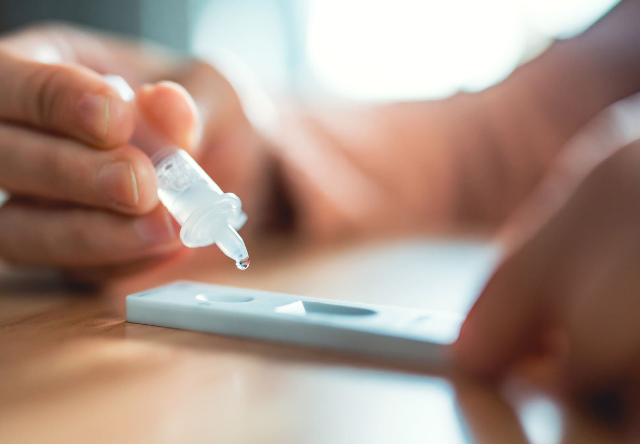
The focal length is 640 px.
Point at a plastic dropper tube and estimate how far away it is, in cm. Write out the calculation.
Pixel: (190, 192)
Edge pixels: (105, 77), (246, 266)
Apparent size = √((246 − 105)² + (266 − 77)²) = 236 px
Actual size ≈ 5.3 cm
Distance = focal length × actual size / apparent size = 640 × 5.3 / 236 = 14.4 cm
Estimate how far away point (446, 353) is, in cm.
11.5
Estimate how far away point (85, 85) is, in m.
0.153
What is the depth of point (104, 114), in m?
0.152
